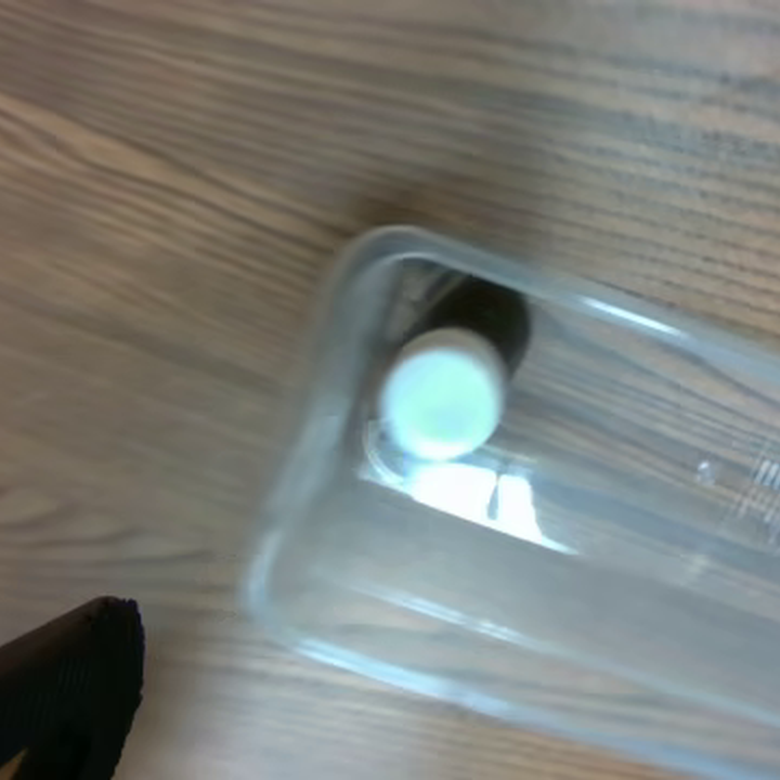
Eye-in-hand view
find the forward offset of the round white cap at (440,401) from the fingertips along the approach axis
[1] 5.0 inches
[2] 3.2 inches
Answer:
[2]
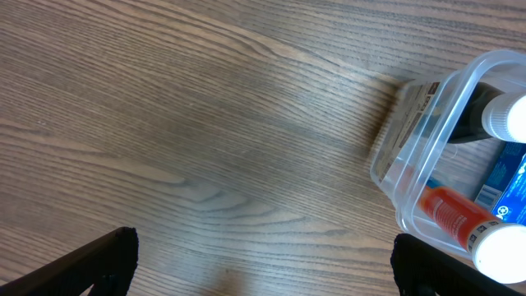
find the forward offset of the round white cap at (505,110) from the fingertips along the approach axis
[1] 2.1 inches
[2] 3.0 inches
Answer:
[2]
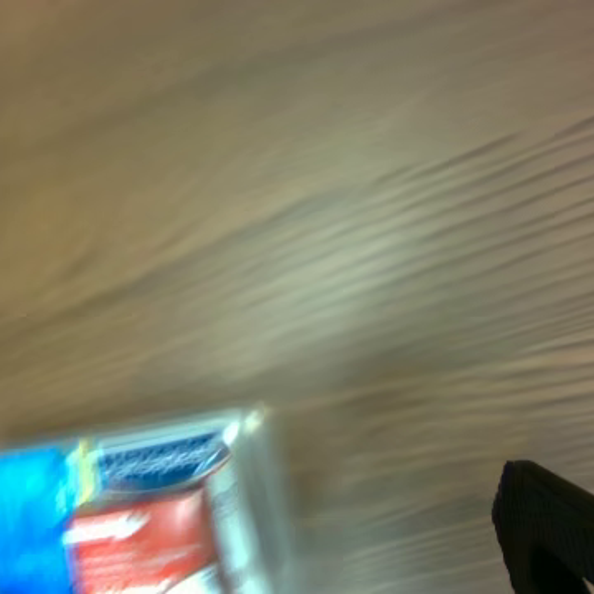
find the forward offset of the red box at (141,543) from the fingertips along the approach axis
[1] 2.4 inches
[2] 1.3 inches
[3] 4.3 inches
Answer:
[3]
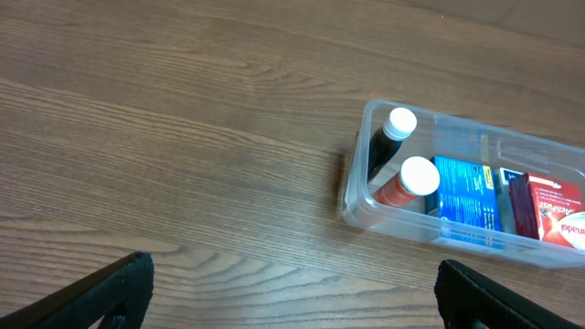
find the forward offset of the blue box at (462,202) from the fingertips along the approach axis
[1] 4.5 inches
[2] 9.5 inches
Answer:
[2]
